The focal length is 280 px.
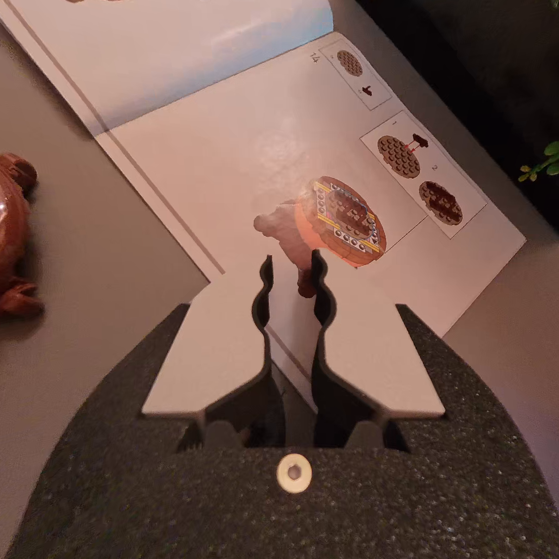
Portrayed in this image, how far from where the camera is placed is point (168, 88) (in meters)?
0.17

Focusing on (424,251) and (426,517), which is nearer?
(426,517)

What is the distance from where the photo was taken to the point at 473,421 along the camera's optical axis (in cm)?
5.9

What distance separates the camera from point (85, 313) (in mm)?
130

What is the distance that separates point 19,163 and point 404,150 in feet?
0.67

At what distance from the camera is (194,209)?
15.0 centimetres

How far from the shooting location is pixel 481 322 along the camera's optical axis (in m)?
0.16

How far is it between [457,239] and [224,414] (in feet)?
0.56

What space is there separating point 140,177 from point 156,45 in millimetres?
85

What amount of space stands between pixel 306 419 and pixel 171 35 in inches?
8.89

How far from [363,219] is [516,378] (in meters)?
0.12

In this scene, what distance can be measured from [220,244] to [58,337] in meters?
0.08

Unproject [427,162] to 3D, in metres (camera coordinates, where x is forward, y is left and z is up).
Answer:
(0.181, -0.100, 0.078)

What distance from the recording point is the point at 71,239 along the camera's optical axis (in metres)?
0.14

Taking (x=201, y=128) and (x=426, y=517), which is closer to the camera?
(x=426, y=517)

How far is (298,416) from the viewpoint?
0.429ft

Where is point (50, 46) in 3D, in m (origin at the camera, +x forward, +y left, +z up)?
(0.158, 0.121, 0.124)

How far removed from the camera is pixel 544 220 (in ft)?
0.60

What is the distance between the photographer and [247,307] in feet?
0.30

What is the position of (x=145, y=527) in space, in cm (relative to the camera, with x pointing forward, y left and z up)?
(4.5, 2.0, -3.8)

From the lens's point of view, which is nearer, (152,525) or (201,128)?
(152,525)
